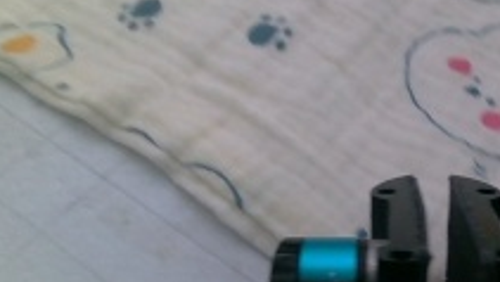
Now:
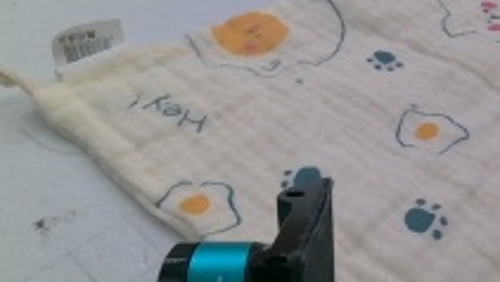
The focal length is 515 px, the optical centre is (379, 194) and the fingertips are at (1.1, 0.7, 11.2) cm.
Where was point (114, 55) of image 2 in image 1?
out of view
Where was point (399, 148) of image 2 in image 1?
out of view
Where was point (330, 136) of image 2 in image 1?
out of view
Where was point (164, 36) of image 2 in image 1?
out of view
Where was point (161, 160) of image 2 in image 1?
out of view
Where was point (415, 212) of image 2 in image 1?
[260, 27]
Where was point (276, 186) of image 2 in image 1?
[113, 20]
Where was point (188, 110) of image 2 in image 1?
out of view
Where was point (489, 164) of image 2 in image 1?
out of view
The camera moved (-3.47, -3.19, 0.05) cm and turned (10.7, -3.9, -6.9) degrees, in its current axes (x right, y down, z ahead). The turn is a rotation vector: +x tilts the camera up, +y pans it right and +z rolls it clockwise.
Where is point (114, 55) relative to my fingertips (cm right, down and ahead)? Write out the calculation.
Match in image 1: out of view, so can't triangulate
Depth ≈ 23.4 cm
Right of the camera = (x − centre x) × depth / focal length = (114 − 379) × 23.4 / 515 = -12.0 cm
Down from the camera = (y − centre y) × depth / focal length = (55 − 194) × 23.4 / 515 = -6.3 cm
Offset = (right, down, depth) − fingertips = (-12.0, -6.3, 23.4) − (1.1, 0.7, 11.2) = (-13.1, -7.0, 12.2) cm
Between the fingers? no
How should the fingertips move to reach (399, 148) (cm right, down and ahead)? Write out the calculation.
Match in image 1: out of view, so can't triangulate
Depth ≈ 20.0 cm
Right of the camera = (x − centre x) × depth / focal length = (399 − 379) × 20.0 / 515 = 0.8 cm
Down from the camera = (y − centre y) × depth / focal length = (148 − 194) × 20.0 / 515 = -1.8 cm
Offset = (right, down, depth) − fingertips = (0.8, -1.8, 20.0) − (1.1, 0.7, 11.2) = (-0.3, -2.5, 8.8) cm
Between the fingers? no
